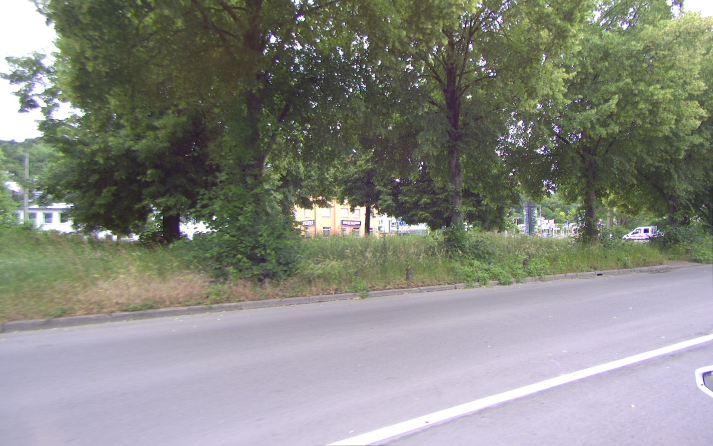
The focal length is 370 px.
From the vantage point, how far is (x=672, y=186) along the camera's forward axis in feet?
61.5

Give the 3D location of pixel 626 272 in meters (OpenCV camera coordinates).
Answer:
(9.36, 1.58, 12.81)

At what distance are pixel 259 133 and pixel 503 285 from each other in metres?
7.43

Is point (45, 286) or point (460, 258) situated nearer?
point (45, 286)

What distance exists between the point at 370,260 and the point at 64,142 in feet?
37.3

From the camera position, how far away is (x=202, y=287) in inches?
282

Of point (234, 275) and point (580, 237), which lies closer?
point (234, 275)

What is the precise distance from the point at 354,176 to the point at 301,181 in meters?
5.55

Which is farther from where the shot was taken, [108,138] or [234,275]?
[108,138]

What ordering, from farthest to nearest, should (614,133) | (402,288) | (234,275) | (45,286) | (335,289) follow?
(614,133) > (402,288) > (335,289) > (234,275) > (45,286)

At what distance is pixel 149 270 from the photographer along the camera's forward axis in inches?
296

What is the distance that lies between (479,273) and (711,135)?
638 inches

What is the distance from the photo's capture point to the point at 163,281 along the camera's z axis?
7243 mm

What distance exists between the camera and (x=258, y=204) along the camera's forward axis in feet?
29.3

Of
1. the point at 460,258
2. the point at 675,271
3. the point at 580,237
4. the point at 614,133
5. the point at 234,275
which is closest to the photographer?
the point at 234,275

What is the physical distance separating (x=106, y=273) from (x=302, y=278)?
4040 mm

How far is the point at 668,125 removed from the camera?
1298 centimetres

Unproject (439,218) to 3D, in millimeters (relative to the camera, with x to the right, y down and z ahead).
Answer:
(6157, -506, 28238)

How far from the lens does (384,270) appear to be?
10.2 metres

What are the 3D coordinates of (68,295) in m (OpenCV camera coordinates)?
(-4.91, 1.12, 6.16)

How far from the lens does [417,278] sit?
972 cm

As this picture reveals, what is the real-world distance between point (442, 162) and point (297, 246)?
9.08 meters

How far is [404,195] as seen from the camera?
2827 cm
